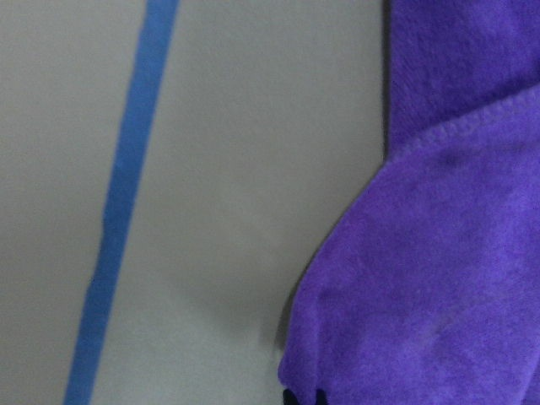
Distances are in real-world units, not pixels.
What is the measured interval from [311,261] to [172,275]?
0.055m

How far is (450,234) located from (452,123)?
0.150ft

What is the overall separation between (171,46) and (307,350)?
0.406ft

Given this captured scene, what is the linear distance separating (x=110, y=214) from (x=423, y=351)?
0.143 meters

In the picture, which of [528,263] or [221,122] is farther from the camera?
[528,263]

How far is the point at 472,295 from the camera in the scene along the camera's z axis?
0.170 meters

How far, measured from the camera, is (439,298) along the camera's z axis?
168mm

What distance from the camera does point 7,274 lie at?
144 millimetres

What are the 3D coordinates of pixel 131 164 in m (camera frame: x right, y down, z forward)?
(-0.050, -0.013, 0.140)

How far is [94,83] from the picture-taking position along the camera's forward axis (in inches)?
5.22

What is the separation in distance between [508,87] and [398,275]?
0.086 meters

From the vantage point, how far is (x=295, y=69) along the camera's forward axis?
0.459ft

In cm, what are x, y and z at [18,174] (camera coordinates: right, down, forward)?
(-8.8, -0.9, 13.6)

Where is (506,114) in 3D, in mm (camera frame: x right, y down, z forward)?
(92, -34, 153)

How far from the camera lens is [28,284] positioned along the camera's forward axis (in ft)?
0.478

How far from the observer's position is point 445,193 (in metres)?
0.159

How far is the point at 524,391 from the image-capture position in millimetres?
185

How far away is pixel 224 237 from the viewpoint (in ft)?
0.496

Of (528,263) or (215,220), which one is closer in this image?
(215,220)

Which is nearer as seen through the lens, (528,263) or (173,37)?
(173,37)
